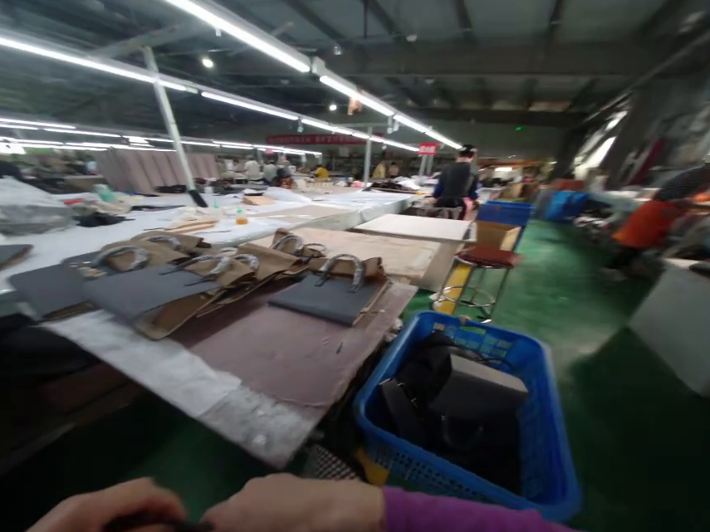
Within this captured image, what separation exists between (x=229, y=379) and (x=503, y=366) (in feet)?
3.902

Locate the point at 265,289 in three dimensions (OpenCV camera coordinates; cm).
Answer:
(-25.1, 8.8, 71.2)

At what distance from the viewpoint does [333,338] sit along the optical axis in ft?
1.701

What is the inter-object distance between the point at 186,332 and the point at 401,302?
50.2 cm

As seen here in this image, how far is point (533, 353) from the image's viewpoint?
100.5 centimetres

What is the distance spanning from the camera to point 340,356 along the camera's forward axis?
466 mm

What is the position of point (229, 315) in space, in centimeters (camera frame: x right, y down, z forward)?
(-29.4, 15.2, 58.9)

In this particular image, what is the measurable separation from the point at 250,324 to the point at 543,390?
95.9 centimetres

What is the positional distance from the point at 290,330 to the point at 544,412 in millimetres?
834

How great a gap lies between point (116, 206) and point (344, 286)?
6.407 feet

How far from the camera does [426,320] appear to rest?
46.53 inches

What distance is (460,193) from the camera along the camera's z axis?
286.1cm

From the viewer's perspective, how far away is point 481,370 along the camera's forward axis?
2.636 feet

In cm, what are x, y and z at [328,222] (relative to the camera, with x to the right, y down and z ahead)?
(-19.4, -40.9, 185.9)

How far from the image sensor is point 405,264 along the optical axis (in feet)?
3.064

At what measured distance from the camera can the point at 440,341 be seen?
1.193 metres

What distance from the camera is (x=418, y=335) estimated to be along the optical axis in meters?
1.207
